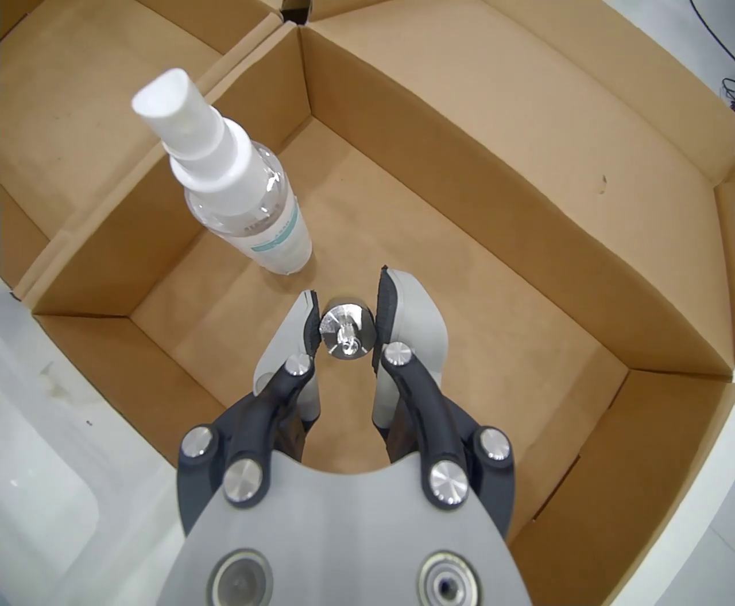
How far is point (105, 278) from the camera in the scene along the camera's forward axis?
15.5cm

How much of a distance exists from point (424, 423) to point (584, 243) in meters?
0.139

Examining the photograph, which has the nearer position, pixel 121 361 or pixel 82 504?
pixel 121 361

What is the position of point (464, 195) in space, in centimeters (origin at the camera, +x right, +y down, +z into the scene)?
(6.8, -6.1, 17.3)

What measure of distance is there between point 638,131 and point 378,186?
231 mm

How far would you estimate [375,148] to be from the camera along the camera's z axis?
0.629 ft

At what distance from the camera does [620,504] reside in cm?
13.8

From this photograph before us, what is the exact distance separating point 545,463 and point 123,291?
0.307m

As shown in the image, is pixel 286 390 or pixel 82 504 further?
pixel 82 504

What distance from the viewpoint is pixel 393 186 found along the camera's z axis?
20.3 centimetres

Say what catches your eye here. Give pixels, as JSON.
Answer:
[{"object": "clear spray bottle", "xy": [241, 189]}]

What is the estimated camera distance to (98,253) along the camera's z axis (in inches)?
5.58

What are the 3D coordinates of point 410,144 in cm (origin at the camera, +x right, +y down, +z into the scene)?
(3.3, -9.1, 16.9)

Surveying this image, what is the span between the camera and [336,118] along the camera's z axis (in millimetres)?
193

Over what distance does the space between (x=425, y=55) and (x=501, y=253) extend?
13.5cm

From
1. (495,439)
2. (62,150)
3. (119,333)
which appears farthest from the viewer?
(62,150)

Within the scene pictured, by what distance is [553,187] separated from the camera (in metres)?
0.137

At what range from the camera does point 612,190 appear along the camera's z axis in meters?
0.153
